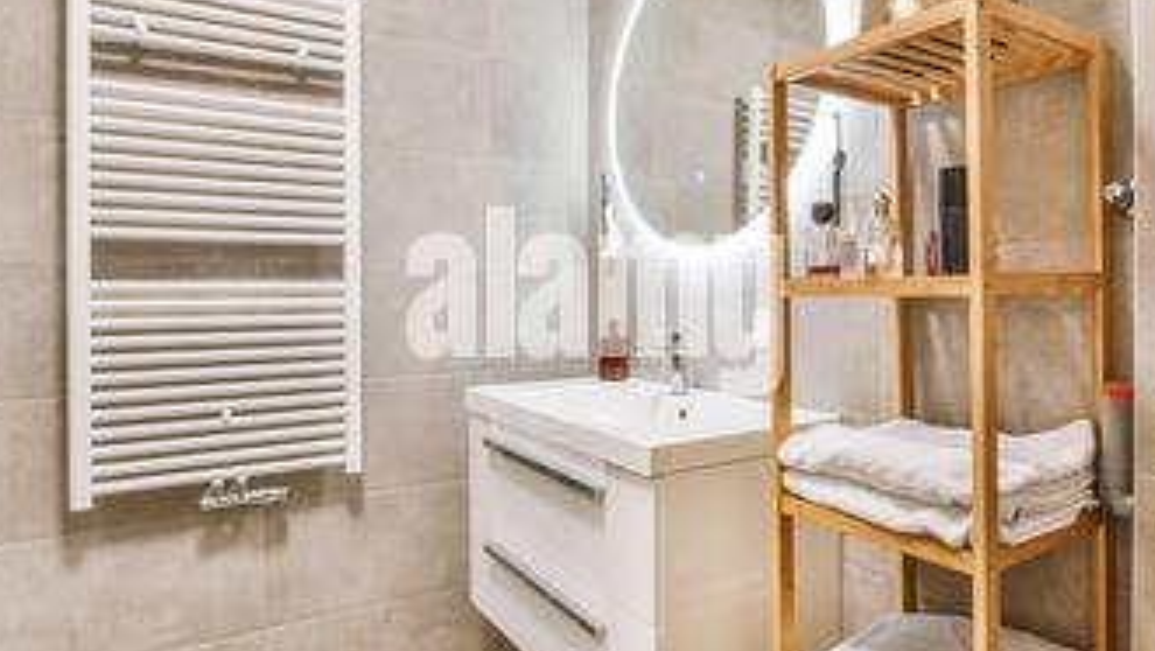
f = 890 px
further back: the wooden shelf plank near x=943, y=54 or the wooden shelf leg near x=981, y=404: the wooden shelf plank
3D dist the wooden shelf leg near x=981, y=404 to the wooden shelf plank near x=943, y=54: 513 millimetres
